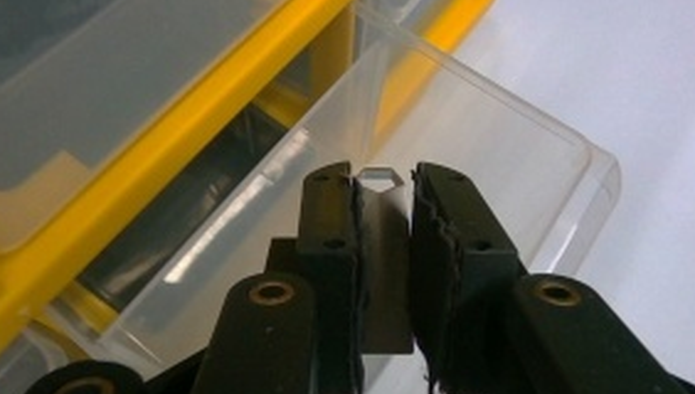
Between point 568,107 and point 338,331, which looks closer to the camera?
point 338,331

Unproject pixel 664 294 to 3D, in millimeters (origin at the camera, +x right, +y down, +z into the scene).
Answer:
(138, 42, 236)

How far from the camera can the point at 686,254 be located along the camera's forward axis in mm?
245

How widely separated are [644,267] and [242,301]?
225mm

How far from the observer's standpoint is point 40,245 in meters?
0.106

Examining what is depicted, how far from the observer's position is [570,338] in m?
0.064

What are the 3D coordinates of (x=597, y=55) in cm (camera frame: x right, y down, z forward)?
(13.7, -7.8, 29.4)

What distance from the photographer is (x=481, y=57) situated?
0.947 ft

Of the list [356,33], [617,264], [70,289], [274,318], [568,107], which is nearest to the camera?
[274,318]

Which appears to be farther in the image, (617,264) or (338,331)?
(617,264)

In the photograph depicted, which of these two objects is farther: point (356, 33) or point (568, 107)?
point (568, 107)

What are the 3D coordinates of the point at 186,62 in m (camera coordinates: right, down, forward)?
(-0.037, -0.031, 0.120)

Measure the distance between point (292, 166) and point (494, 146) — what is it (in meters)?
0.142

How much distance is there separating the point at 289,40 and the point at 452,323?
0.091 m

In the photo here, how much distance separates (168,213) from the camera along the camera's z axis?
0.228 metres

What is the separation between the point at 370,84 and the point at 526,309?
116 millimetres

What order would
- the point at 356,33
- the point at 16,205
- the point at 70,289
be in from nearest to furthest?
the point at 16,205 < the point at 70,289 < the point at 356,33

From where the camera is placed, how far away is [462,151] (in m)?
0.262

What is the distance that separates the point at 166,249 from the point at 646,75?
262mm

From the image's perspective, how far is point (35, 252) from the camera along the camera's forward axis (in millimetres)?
106

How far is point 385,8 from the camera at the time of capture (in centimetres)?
17.0

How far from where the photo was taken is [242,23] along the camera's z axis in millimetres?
128
